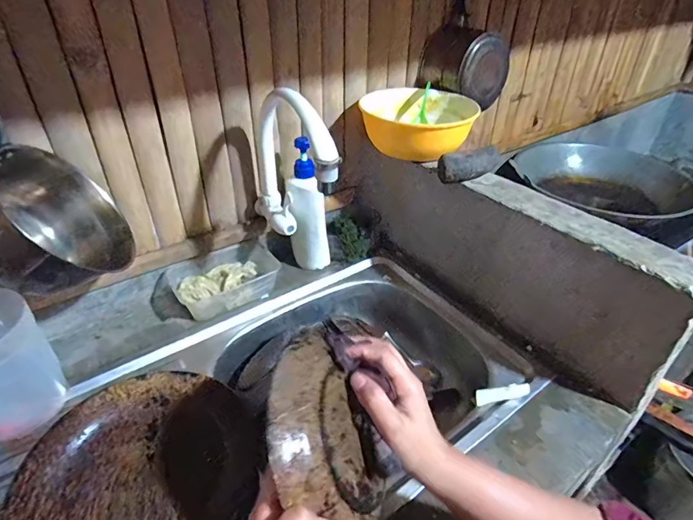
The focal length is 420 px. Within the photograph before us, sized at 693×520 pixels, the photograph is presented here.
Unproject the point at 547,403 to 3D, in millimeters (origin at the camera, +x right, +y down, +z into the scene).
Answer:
(271, 194, 566)

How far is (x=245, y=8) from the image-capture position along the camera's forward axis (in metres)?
0.609

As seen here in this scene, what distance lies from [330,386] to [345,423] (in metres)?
0.032

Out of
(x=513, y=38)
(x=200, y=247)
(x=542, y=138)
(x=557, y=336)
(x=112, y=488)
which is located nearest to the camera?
(x=112, y=488)

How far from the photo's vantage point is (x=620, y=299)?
528mm

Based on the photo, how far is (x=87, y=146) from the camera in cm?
57.6

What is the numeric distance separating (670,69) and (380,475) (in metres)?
1.988

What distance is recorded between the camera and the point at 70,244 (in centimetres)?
58.1

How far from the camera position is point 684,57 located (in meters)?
1.643

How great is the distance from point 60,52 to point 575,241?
0.678 m

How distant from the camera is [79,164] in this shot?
22.86 inches

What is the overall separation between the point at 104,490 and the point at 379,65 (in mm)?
755

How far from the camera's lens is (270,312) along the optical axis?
29.04 inches

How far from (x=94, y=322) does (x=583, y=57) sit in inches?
53.49

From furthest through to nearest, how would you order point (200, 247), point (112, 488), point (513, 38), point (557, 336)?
point (513, 38)
point (200, 247)
point (557, 336)
point (112, 488)

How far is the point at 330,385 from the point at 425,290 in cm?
44.2

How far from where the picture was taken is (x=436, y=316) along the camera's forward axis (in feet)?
2.460

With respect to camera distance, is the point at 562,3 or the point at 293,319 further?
the point at 562,3

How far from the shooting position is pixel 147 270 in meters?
0.694

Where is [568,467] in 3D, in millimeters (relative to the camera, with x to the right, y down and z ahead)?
(268, 249, 504)

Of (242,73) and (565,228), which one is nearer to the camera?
(565,228)

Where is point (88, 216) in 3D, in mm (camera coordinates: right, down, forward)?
(-358, -60, 590)

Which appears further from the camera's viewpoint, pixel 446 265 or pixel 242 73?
pixel 446 265
